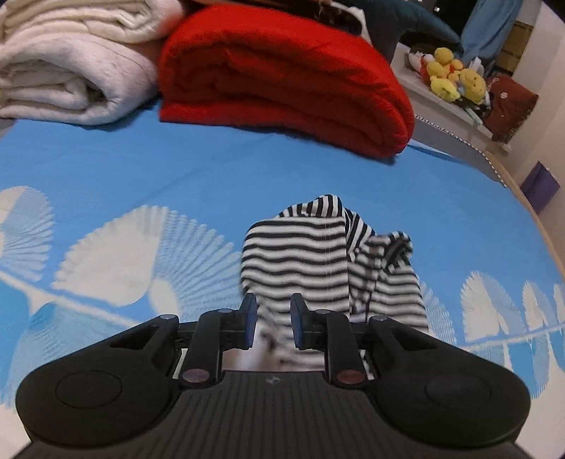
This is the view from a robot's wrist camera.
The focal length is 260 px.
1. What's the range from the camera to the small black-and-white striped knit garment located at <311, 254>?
31.2 centimetres.
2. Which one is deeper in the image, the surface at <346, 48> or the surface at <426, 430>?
The surface at <346, 48>.
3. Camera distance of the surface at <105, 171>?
36.0 centimetres.
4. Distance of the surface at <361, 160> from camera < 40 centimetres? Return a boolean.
False
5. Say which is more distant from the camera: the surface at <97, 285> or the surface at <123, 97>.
The surface at <123, 97>.
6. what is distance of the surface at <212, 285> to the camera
29.4 centimetres.
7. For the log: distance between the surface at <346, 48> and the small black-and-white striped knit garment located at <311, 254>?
39.3 centimetres.
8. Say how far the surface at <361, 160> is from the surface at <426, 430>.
58.7 centimetres.
